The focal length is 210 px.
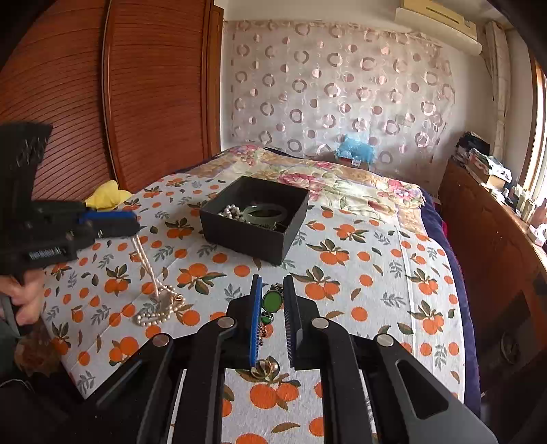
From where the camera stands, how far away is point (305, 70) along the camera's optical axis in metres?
1.56

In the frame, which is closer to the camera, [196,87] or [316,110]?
[196,87]

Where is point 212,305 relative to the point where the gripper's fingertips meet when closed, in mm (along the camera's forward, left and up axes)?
(101, 71, -51)

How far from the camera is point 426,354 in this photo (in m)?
0.17

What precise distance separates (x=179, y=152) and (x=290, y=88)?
1.31m

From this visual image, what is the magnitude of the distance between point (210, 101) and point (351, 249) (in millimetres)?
1367

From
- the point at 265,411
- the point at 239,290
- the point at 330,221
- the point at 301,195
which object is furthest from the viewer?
the point at 330,221

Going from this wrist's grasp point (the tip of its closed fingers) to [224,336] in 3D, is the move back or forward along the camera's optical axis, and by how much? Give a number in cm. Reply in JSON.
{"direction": "back", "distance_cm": 6.0}

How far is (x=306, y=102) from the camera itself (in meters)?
1.76

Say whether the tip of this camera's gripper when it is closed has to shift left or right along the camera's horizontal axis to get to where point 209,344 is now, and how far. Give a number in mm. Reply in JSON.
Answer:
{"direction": "left", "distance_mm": 23}

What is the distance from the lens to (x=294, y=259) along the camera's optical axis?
0.29m

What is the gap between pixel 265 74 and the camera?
5.586ft

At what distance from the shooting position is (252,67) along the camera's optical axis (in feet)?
5.53

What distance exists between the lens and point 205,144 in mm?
1338

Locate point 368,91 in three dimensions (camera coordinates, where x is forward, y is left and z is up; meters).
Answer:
(1.482, -0.889, 1.283)

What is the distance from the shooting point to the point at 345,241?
1.076 feet

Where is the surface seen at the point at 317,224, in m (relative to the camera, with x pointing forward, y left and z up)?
(0.362, -0.079, 0.010)

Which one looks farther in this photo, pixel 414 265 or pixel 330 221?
pixel 330 221

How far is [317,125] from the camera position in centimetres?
186.7

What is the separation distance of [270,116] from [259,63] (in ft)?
2.02

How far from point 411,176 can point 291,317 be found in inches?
87.19

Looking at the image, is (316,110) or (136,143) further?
(316,110)

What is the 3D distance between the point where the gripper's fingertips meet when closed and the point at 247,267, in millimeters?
156

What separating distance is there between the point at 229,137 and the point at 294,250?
229.3cm

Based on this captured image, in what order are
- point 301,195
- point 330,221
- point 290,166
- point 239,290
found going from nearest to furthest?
1. point 239,290
2. point 301,195
3. point 330,221
4. point 290,166

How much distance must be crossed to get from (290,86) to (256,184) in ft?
6.22

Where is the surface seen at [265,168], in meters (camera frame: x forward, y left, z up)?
(1.303, 0.043, 0.391)
